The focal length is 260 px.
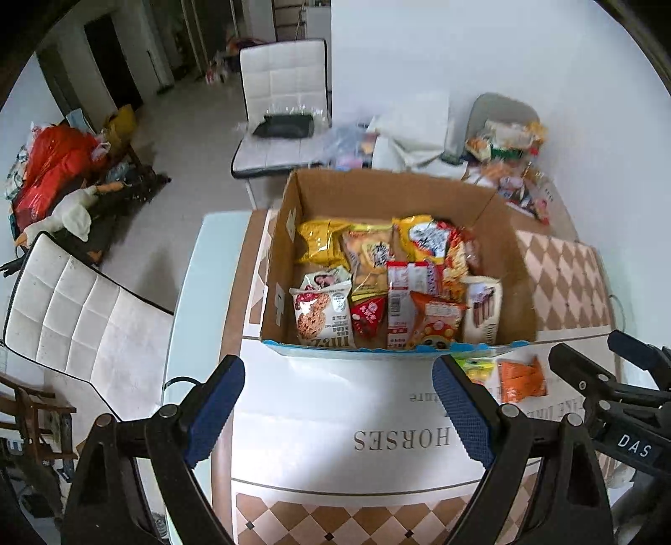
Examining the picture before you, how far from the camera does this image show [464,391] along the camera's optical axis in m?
0.080

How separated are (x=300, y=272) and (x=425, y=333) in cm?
20.8

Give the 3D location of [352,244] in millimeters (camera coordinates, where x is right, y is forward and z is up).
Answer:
(22, 387, 62)

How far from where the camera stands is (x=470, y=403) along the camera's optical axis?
2.92 inches

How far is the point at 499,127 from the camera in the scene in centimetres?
72.9

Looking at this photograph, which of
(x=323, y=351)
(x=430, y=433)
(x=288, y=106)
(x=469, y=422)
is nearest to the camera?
(x=469, y=422)

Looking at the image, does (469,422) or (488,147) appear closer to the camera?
(469,422)

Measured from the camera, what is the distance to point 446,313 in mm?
298

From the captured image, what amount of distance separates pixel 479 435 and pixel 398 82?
1.113 m

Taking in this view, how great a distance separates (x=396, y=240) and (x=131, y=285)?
150.9cm

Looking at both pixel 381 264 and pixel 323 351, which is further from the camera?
pixel 381 264

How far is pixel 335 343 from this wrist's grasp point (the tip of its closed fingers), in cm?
21.0

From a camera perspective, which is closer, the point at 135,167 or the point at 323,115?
the point at 323,115

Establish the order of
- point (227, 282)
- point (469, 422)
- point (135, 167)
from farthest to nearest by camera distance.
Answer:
point (135, 167), point (227, 282), point (469, 422)

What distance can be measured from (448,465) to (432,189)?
42.2 cm

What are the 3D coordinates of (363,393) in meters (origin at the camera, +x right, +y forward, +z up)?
(0.035, 0.332, -0.149)

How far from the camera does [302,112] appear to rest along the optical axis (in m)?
1.023

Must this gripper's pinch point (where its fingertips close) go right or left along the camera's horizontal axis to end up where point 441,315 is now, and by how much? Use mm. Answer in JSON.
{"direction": "right", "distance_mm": 127}

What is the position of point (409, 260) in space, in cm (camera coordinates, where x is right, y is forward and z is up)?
(11.2, 38.9, 3.9)

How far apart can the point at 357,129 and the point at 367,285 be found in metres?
0.791

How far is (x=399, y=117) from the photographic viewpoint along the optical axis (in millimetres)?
828

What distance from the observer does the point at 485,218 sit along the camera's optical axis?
1.260 feet

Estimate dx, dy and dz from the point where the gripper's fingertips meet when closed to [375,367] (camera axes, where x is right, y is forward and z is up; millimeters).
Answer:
(53, 216, -81)

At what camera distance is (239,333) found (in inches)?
14.34

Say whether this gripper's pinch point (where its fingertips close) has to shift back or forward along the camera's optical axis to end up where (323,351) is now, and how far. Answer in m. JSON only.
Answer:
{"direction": "forward", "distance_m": 0.130}

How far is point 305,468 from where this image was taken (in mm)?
287

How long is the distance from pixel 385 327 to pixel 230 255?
28.5 cm
